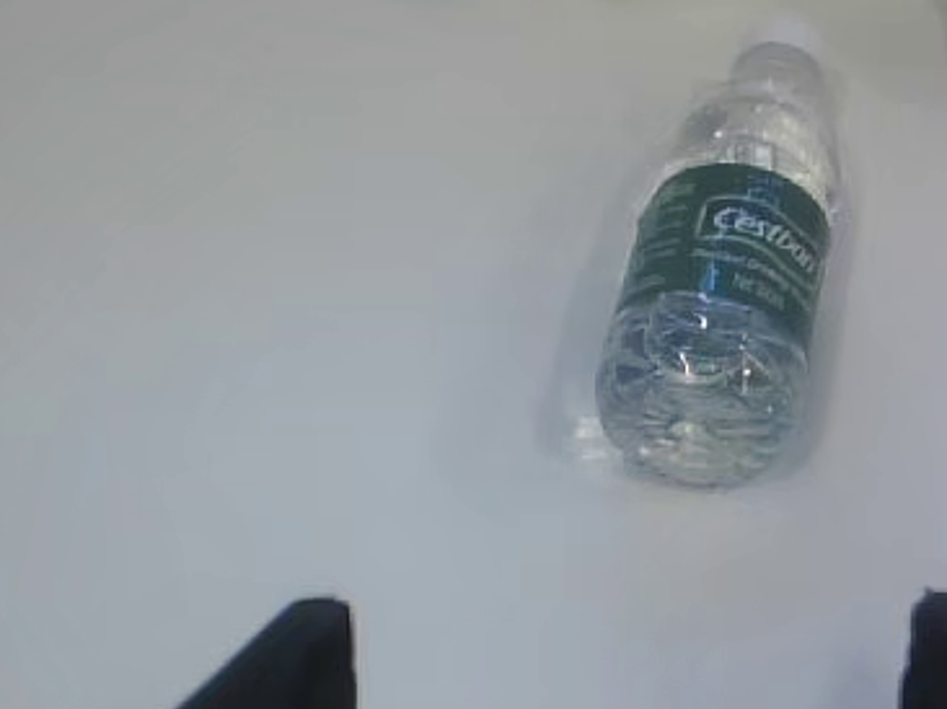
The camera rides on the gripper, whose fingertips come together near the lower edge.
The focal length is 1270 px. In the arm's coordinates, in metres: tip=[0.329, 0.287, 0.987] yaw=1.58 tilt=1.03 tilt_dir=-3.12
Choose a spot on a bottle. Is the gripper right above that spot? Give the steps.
Bottle: at (702, 373)
Going straight down, the gripper lands: below the picture
Error right in the picture: about 0.020 m
Error up in the picture: about 0.162 m
Picture right, in the arm's axes = (cos(yaw), sin(yaw)) = (cos(1.58), sin(1.58)) = (-0.009, 1.000)
Picture up, in the arm's axes = (-sin(yaw), cos(yaw)) = (-1.000, -0.009)
Move = error right * picture right + error up * picture up = 0.020 * (-0.009, 1.000) + 0.162 * (-1.000, -0.009) = (-0.162, 0.019) m
Target = tip + move = (0.329, 0.287) + (-0.162, 0.019) = (0.167, 0.306) m
Distance to move = sqrt((-0.162)^2 + 0.019^2) = 0.163 m
Lined up (within 0.02 m)? 0.163 >= 0.02, so no
